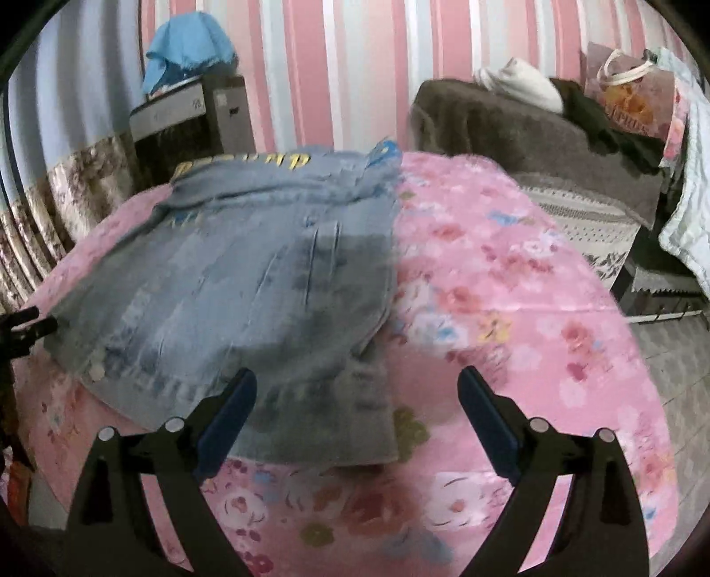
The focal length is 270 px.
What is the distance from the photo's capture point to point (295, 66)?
737 millimetres

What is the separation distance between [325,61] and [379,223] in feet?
2.985

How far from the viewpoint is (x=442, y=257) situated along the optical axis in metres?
0.236

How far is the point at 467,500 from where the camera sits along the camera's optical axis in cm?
9.8

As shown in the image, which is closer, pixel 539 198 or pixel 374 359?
pixel 374 359

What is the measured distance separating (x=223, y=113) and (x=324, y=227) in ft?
2.601

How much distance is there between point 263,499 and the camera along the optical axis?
0.350ft

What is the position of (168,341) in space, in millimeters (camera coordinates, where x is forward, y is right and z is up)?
(172, -144, -38)

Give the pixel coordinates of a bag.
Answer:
[629,97]

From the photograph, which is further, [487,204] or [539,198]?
[539,198]

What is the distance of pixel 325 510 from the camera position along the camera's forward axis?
0.103 metres

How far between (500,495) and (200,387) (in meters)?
0.186

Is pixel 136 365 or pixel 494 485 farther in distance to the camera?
pixel 136 365

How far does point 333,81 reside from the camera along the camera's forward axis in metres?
0.780

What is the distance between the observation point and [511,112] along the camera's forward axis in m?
0.423

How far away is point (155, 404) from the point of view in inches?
5.40

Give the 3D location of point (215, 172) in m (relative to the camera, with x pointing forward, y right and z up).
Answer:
(0.385, -0.236, 0.200)

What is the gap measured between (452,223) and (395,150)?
0.599 feet
